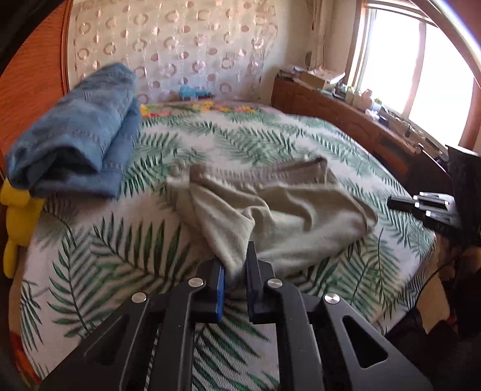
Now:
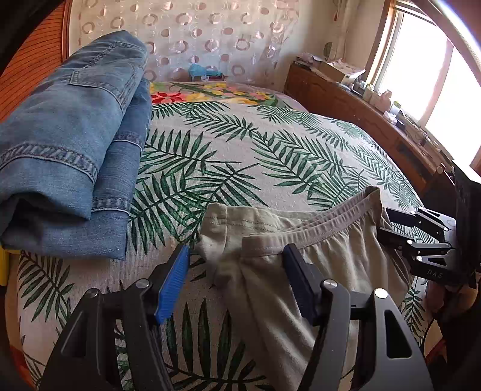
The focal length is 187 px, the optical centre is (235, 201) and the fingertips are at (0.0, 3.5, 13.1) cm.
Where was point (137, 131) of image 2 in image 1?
[131, 132]
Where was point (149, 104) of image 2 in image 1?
[140, 116]
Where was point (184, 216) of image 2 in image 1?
[158, 178]
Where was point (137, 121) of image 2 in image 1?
[131, 126]
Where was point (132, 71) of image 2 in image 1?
[126, 93]
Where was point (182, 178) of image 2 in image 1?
[160, 159]
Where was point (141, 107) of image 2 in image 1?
[134, 117]
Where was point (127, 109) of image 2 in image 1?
[124, 118]
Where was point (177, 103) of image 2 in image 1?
[162, 117]
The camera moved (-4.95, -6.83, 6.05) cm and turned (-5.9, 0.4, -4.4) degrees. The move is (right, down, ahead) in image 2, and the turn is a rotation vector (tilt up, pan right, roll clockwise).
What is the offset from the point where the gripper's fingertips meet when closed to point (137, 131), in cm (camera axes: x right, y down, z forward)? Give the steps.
Same point in image 1: (131, 132)
Lens distortion: too large to triangulate
Depth by eye ≈ 15.1 cm
Right of the camera ≈ -9.4 cm
Down from the camera ≈ -6.7 cm
From the fingertips = (right, down, depth) − fingertips = (-9.4, -6.7, 15.1) − (0.0, 3.5, 13.1) = (-9.4, -10.2, 2.0) cm
Is that point where the fingertips would close? no
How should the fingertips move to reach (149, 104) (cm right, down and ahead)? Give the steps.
Same point in image 1: (140, 116)
Lens distortion: too large to triangulate
Depth by eye ≈ 19.1 cm
Right of the camera ≈ -10.7 cm
Down from the camera ≈ -12.1 cm
From the fingertips = (right, down, depth) − fingertips = (-10.7, -12.1, 19.1) − (0.0, 3.5, 13.1) = (-10.7, -15.6, 6.0) cm
Is that point where the fingertips would close? no
